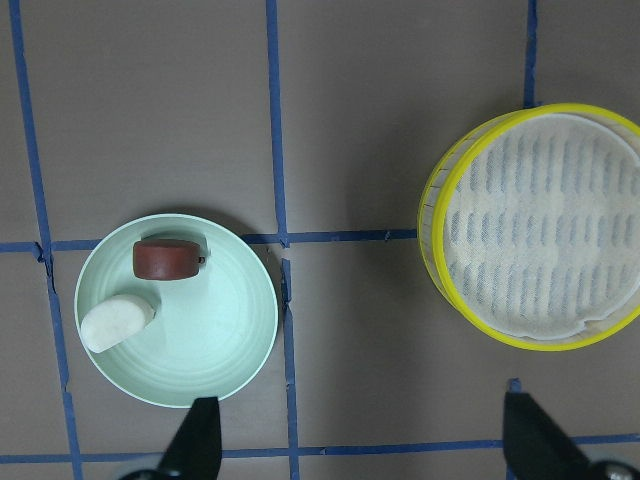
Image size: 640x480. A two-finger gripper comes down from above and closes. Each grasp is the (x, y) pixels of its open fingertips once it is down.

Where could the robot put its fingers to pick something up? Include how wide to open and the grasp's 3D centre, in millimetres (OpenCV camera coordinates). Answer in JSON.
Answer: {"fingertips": [[99, 290], [135, 342]], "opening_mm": 63, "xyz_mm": [-206, 76, 466]}

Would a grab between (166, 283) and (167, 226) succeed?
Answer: Yes

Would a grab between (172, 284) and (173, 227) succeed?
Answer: Yes

